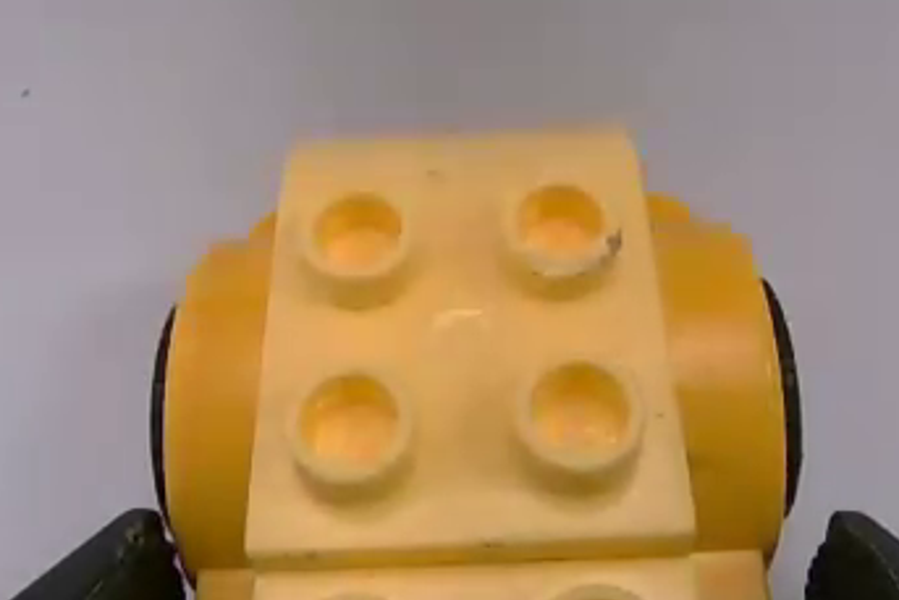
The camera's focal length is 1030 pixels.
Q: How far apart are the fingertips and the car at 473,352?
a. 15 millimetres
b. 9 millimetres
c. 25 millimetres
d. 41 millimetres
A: c.
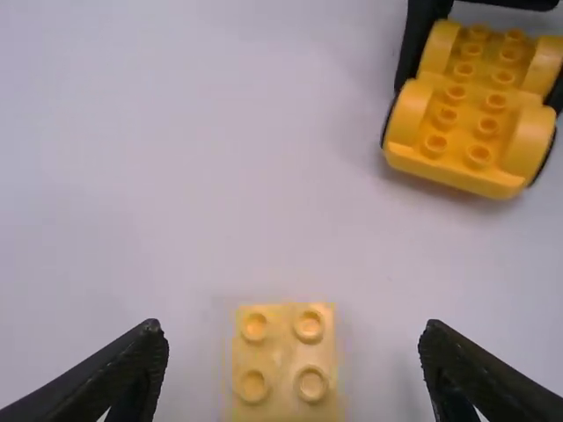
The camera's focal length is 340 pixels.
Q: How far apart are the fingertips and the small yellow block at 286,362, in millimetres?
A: 7 millimetres
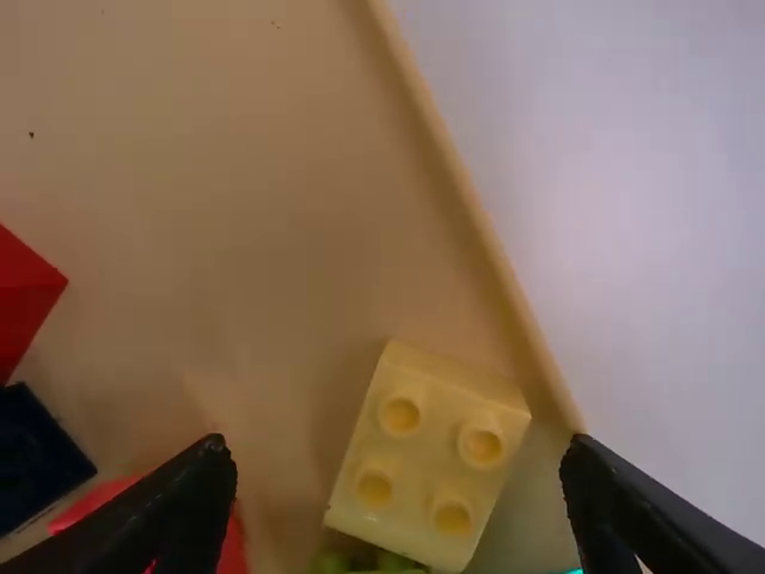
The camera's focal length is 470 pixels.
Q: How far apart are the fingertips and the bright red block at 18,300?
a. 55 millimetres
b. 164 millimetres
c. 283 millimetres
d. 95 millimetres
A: d.
